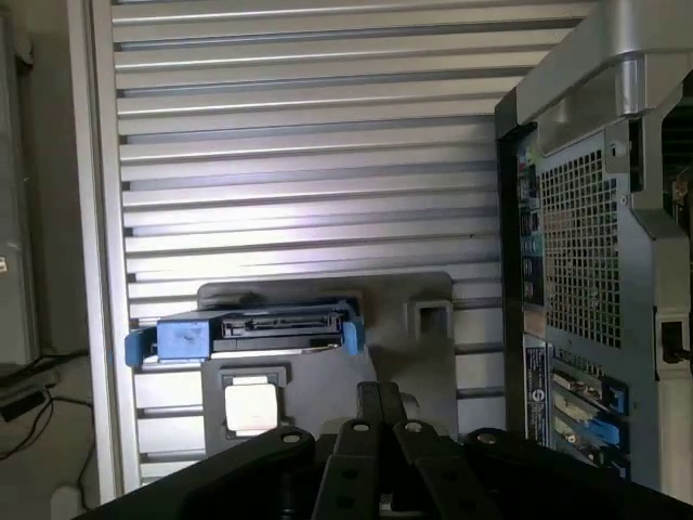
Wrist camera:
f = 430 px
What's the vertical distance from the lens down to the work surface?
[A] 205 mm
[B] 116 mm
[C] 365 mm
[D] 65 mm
[C] 365 mm

